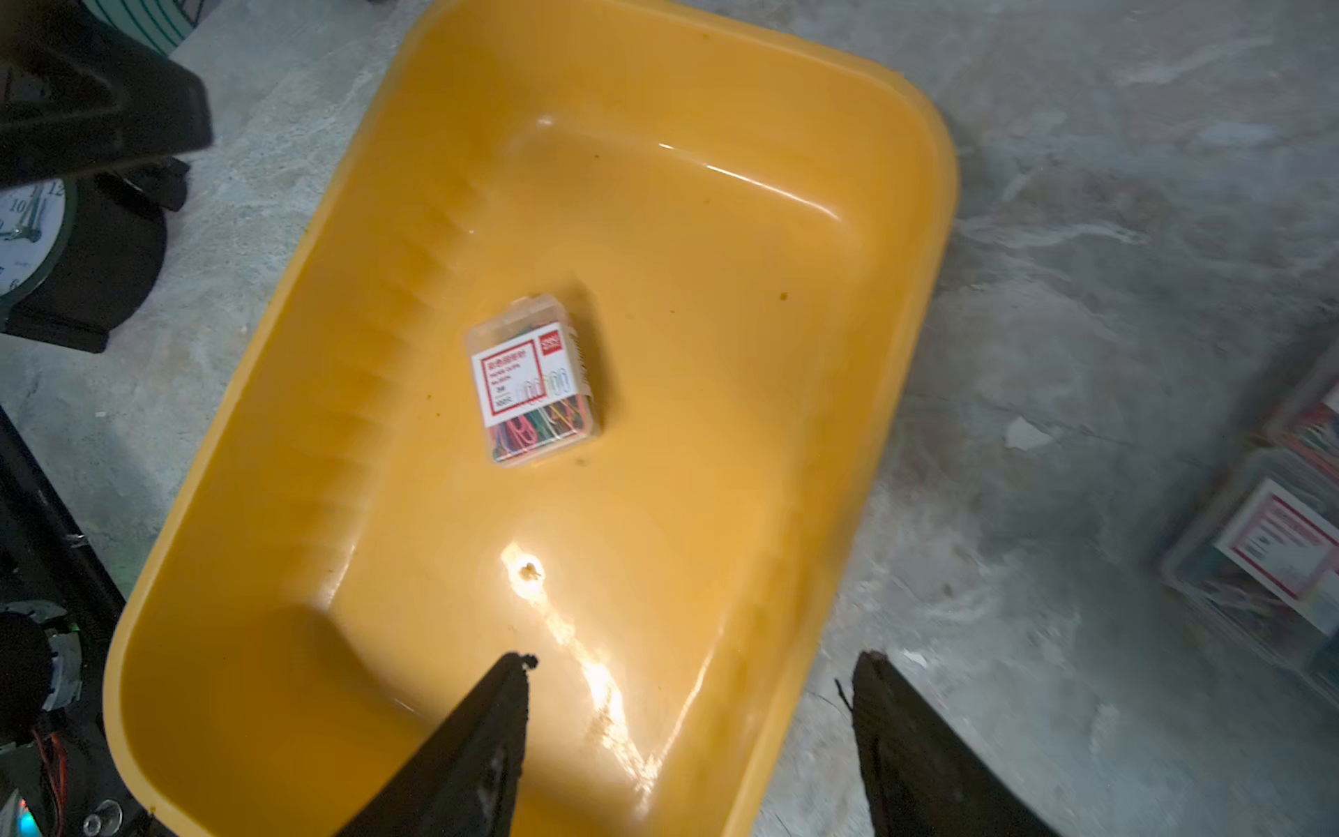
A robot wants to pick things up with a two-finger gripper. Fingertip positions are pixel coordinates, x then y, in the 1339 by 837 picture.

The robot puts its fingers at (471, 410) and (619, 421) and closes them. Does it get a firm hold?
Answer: Yes

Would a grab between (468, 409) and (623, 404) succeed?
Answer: Yes

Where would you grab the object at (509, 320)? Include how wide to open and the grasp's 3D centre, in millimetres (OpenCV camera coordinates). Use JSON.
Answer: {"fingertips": [[472, 405], [603, 345]], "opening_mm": 75, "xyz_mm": [-75, -19, 246]}

